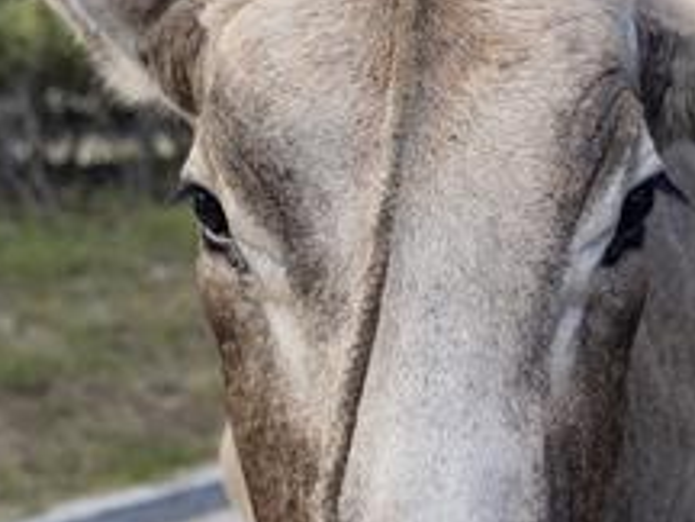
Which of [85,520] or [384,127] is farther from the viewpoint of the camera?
[85,520]

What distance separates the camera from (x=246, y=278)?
7.99 feet

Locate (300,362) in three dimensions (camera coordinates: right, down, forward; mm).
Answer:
(-59, 130, 2302)

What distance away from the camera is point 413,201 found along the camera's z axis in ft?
7.24

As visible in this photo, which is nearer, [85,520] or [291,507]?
[291,507]

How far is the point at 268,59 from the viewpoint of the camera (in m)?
2.39

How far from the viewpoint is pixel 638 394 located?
2806 millimetres

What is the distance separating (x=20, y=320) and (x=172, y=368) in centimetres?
85

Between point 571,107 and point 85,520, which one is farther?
point 85,520

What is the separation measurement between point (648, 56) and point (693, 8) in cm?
87

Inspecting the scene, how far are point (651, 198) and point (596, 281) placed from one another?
0.60 feet

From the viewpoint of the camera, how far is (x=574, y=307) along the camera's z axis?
2.29 metres

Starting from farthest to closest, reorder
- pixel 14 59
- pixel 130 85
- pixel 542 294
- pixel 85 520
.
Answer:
pixel 14 59, pixel 85 520, pixel 130 85, pixel 542 294

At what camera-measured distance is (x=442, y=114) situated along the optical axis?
227cm

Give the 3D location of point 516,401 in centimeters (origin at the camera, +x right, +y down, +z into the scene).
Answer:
(20, 17, 214)

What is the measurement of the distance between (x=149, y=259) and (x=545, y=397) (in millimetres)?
7682

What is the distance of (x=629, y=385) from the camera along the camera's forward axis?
276 centimetres

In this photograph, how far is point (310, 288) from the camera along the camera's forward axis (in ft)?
7.48

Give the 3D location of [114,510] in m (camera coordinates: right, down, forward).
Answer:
(-0.87, 0.93, 6.74)

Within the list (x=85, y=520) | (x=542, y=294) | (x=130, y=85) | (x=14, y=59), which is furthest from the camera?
(x=14, y=59)

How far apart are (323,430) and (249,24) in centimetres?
59

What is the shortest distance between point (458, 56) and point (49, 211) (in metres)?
8.39

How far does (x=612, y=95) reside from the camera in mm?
2383
